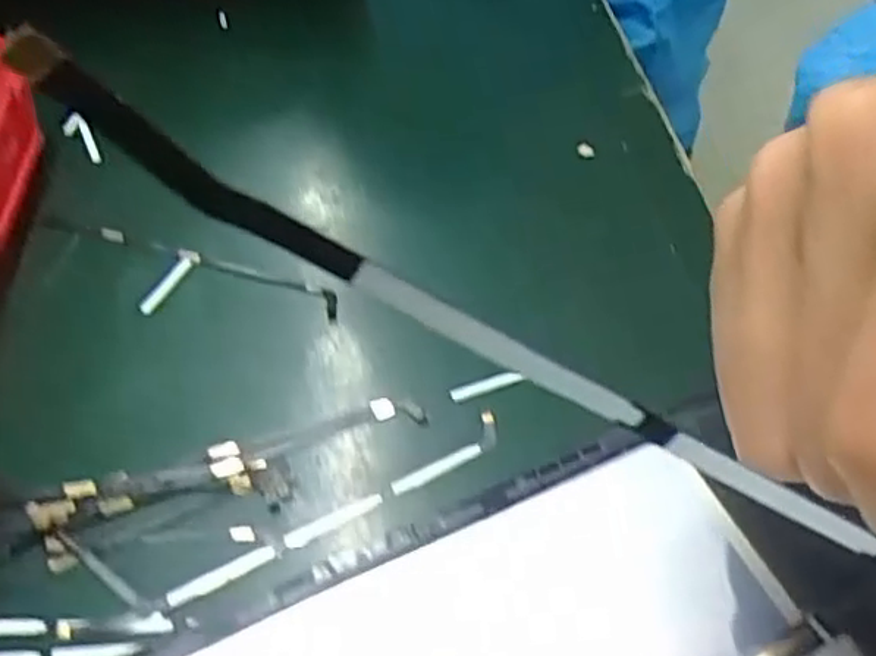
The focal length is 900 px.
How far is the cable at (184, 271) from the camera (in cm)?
35.1
